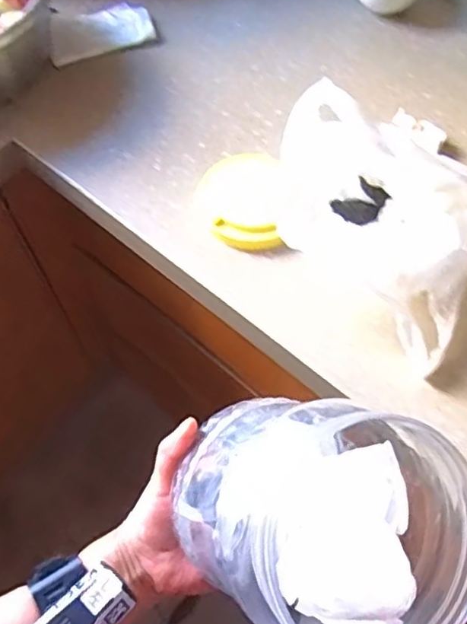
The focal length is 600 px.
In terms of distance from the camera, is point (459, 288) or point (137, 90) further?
point (137, 90)

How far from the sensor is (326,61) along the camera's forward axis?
77.8 cm

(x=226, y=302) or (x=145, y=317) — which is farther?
(x=145, y=317)

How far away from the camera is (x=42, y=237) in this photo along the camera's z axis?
0.88 m

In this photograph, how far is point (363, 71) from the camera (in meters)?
0.77

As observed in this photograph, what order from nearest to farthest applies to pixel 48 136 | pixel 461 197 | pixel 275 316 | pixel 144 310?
pixel 461 197
pixel 275 316
pixel 48 136
pixel 144 310

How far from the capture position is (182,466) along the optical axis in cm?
39.3

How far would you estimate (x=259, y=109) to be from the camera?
2.461ft

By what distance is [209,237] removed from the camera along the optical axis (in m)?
0.65

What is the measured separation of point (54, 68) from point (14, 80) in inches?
2.36

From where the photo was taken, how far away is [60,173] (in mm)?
707

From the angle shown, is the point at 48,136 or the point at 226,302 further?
the point at 48,136

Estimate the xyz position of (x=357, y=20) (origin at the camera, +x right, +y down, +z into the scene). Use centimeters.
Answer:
(16.8, -39.7, 81.6)

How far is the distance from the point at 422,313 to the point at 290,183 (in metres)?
0.20

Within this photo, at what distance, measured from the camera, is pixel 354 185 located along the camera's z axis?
0.64 m

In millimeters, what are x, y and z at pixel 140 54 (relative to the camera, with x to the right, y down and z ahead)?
(-124, -342, 799)

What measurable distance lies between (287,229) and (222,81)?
10.26 inches

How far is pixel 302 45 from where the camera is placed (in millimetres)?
793

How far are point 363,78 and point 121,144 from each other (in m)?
0.32

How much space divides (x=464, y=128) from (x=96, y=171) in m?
0.44

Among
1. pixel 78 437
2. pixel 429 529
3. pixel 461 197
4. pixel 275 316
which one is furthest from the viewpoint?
pixel 78 437

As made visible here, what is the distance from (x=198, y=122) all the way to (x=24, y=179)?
0.24 metres

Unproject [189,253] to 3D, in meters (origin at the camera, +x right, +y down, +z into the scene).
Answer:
(-0.047, -0.063, 0.641)
